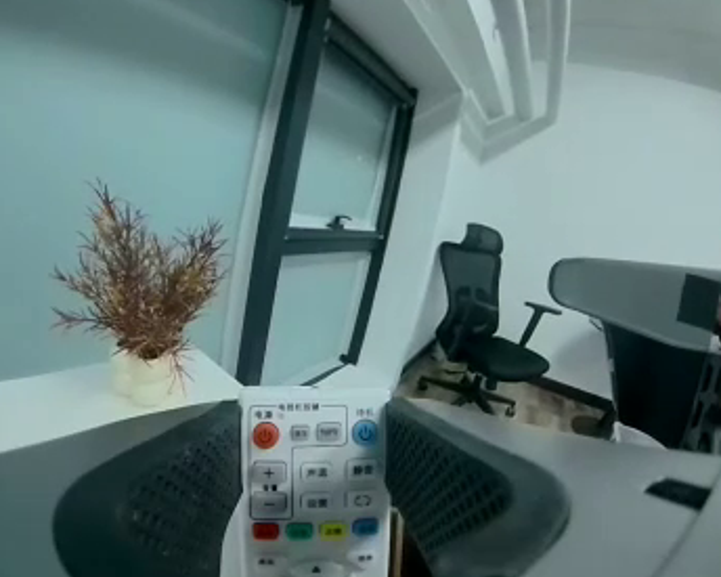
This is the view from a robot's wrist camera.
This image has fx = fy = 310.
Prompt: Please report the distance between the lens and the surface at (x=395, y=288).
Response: Approximately 189 cm.

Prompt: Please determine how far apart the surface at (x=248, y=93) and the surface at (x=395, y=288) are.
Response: Roughly 134 cm in a straight line.

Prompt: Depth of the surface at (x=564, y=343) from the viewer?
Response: About 245 cm.

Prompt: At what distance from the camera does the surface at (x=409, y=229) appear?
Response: 179 cm, roughly.

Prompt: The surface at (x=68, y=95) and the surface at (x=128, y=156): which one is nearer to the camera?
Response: Looks like the surface at (x=68, y=95).

